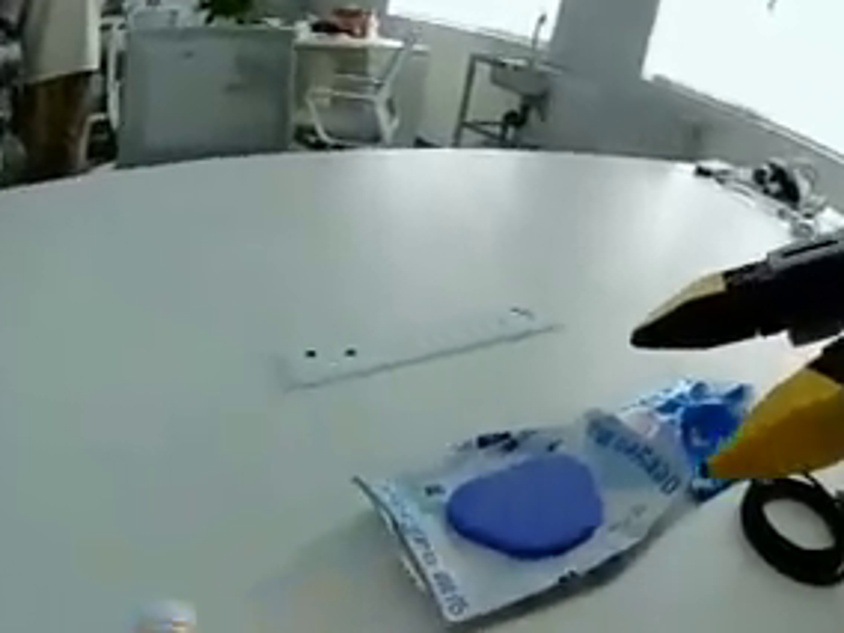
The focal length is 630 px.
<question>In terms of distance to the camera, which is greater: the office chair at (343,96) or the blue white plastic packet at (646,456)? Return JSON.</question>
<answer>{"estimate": "office chair"}</answer>
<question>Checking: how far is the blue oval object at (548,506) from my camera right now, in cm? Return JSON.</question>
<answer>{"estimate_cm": 38.9}</answer>
